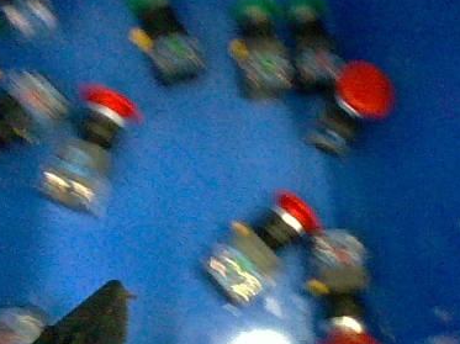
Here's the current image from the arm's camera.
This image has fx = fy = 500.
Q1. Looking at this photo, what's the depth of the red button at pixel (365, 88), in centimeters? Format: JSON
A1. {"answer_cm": 32.2}

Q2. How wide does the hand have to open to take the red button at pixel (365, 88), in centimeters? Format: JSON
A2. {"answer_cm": 4.2}

